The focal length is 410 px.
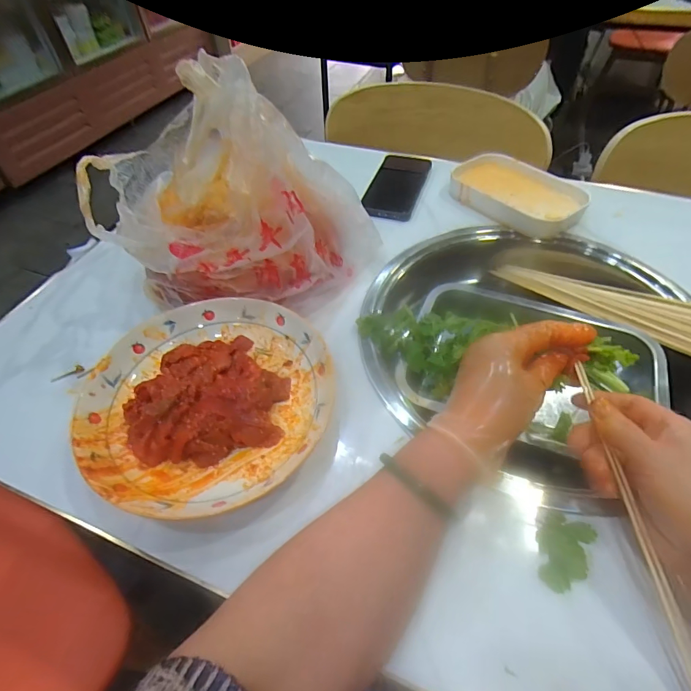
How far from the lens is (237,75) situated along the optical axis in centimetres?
35.4

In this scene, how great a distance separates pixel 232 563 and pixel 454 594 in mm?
172

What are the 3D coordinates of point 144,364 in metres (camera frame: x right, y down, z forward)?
(-0.207, 0.020, 0.425)

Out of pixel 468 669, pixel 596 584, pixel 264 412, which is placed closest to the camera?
pixel 468 669

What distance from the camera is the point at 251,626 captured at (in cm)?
23.1

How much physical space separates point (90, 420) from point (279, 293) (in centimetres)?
21.5

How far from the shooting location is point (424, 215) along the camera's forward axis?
617mm

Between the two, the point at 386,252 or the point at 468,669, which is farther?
the point at 386,252

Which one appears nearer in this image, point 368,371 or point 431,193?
point 368,371

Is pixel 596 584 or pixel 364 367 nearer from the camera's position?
pixel 596 584

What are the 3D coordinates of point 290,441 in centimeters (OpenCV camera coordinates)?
(-5.0, 8.6, 37.1)

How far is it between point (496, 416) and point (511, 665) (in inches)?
6.53

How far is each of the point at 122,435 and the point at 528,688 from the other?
0.375 m

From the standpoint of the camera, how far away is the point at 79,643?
0.531 meters

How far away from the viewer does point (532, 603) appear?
29.8 centimetres

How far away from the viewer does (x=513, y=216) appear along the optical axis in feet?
1.902

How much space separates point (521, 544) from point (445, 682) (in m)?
0.109

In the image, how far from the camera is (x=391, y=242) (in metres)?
0.584

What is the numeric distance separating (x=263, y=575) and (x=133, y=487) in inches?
5.96

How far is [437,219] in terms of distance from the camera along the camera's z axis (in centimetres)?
61.4

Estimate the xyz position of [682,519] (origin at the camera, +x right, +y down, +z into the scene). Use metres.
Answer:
(0.213, 0.110, 0.260)

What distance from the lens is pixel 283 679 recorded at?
8.84 inches

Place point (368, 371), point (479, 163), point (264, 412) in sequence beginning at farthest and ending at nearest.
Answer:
point (479, 163), point (368, 371), point (264, 412)
